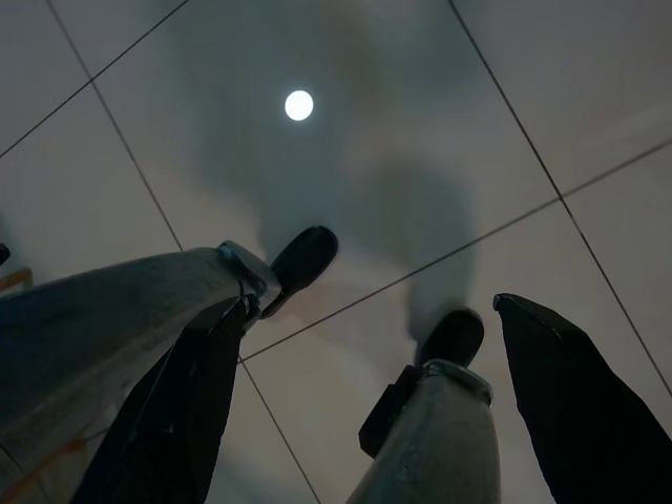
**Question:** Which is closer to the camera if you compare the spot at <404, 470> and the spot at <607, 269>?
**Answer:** spot at <404, 470>

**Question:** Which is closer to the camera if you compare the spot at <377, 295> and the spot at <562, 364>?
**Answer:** spot at <562, 364>

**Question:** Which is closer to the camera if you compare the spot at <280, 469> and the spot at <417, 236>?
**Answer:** spot at <417, 236>

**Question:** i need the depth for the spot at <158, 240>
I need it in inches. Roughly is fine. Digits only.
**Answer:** 29

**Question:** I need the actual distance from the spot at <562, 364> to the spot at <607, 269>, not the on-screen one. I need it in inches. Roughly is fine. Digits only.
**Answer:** 23

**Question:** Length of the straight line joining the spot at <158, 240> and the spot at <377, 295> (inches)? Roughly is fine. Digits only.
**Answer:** 15

